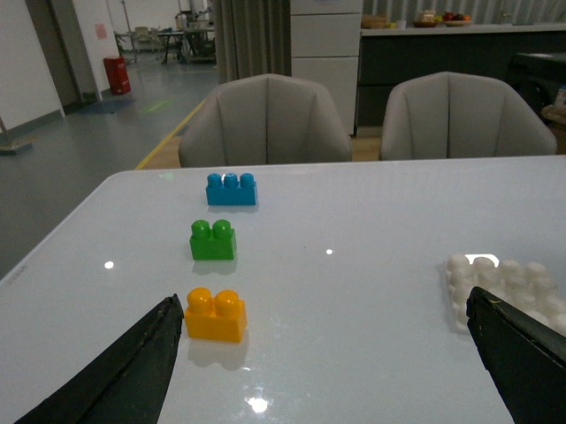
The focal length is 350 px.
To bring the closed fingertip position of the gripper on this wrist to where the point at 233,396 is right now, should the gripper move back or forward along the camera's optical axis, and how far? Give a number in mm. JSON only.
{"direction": "forward", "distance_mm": 251}

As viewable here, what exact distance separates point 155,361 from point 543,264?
0.596 metres

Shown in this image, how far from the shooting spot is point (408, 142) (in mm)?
1001

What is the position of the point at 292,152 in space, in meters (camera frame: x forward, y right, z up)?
(1.020, 0.027, 0.187)

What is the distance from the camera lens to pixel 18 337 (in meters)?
0.432

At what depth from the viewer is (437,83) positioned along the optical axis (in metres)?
1.014

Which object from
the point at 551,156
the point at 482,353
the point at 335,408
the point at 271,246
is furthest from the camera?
the point at 551,156

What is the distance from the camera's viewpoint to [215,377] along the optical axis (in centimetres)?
37.1

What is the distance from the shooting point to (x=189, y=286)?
0.498 metres

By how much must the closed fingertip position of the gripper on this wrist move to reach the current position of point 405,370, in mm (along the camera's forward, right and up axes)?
(271, 121, -142)

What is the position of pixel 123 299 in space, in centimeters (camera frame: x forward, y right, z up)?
(48.1, -21.9, -11.3)

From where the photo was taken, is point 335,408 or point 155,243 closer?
point 335,408

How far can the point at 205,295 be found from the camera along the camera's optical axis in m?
0.395

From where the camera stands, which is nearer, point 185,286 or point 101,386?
point 101,386

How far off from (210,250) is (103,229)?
0.251m

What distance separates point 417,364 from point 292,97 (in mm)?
788

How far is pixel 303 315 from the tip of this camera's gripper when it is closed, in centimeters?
35.9

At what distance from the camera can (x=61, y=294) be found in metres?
0.498

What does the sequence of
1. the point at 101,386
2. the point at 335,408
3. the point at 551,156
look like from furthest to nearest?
the point at 551,156, the point at 335,408, the point at 101,386

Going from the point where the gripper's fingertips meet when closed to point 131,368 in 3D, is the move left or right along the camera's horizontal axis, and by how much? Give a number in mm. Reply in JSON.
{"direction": "left", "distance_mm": 41}

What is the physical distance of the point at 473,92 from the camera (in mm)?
1008

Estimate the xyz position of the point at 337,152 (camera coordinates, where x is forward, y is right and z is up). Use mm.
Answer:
(944, 145, 173)

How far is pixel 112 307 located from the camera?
1.538 ft

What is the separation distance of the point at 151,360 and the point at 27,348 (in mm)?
452

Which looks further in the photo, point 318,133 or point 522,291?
point 318,133

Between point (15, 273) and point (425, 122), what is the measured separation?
1.021 m

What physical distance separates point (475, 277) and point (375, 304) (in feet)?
0.452
